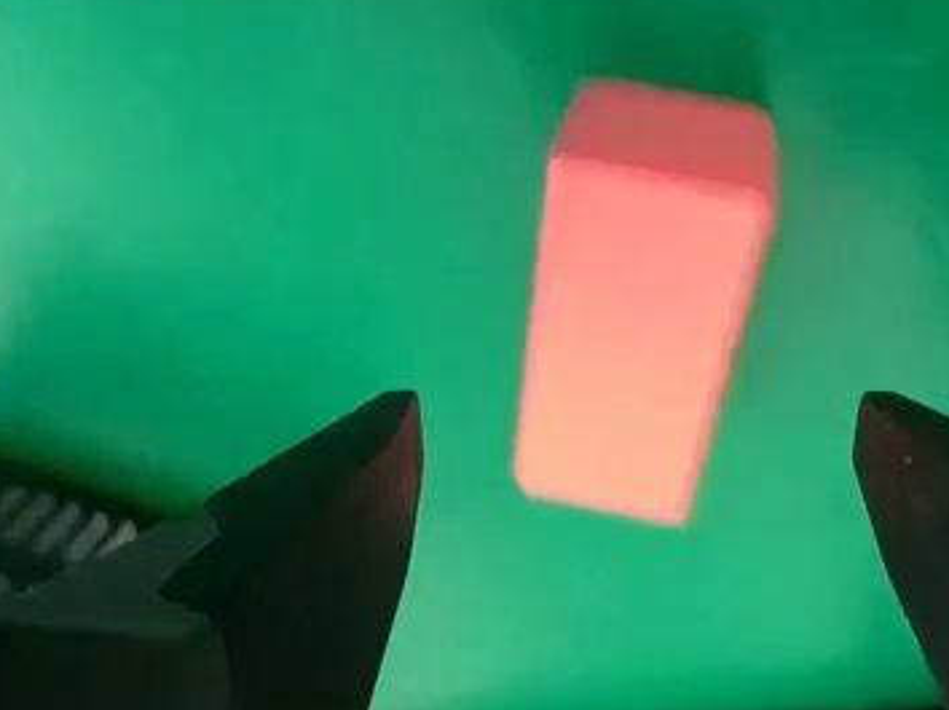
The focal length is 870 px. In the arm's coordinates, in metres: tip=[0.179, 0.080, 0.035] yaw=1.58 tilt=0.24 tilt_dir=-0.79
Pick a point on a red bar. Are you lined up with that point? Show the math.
Red bar: pixel (644, 301)
Where the gripper would land: (670, 341)
Error right in the picture ≈ -0.004 m
Error up in the picture ≈ 0.006 m
Picture right, in the arm's axes = (cos(yaw), sin(yaw)) = (cos(1.58), sin(1.58)) = (-0.009, 1.000)
Picture up, in the arm's axes = (-sin(yaw), cos(yaw)) = (-1.000, -0.009)
Move = error right × picture right + error up × picture up = -0.004 × (-0.009, 1.000) + 0.006 × (-1.000, -0.009) = (-0.006, -0.004) m
Target = tip + move = (0.179, 0.080) + (-0.006, -0.004) = (0.173, 0.076) m
Distance to move = √((-0.006)² + (-0.004)²) = 0.007 m
Lined up (within 0.02 m)? 0.007 < 0.02, so yes
